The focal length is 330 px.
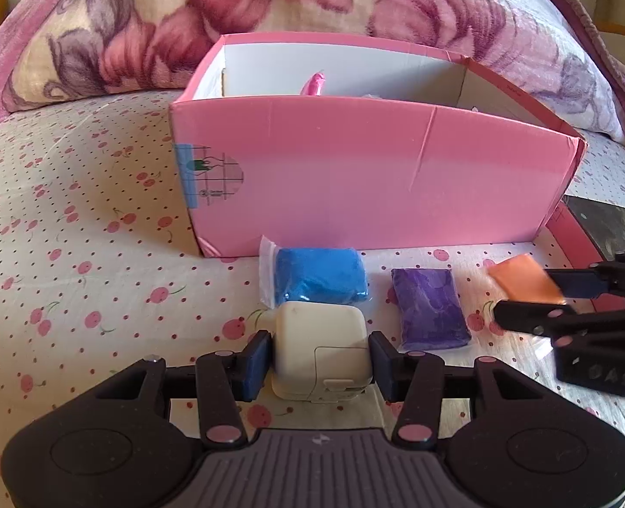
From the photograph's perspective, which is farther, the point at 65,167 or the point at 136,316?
the point at 65,167

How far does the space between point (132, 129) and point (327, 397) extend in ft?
1.206

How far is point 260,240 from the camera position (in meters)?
0.197

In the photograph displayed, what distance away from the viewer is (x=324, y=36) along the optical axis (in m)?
0.271

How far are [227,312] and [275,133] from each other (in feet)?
0.327

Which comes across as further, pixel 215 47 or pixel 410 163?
pixel 215 47

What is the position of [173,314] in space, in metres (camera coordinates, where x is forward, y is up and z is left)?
(0.174, -0.034, 0.080)

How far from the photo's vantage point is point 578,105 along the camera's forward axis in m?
0.422

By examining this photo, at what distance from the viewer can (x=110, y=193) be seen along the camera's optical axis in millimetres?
249

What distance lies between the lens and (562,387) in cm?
14.3

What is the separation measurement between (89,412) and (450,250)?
0.227 meters

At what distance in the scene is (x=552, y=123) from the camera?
0.642 ft

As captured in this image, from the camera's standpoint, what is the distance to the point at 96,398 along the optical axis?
6.2 centimetres

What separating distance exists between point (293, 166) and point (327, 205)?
0.034m

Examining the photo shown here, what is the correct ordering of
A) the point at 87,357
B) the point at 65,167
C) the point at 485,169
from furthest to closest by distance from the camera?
the point at 65,167 → the point at 485,169 → the point at 87,357

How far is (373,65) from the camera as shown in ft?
0.973

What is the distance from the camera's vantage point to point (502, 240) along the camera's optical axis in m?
0.228

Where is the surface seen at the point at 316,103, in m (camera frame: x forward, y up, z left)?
(0.136, 0.068, -0.001)

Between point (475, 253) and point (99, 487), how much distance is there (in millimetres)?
247

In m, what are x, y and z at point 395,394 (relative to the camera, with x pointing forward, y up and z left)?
(0.097, -0.046, -0.027)

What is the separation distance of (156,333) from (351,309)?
109mm

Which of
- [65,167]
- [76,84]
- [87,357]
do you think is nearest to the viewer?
[87,357]

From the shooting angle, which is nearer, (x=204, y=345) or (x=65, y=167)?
(x=204, y=345)
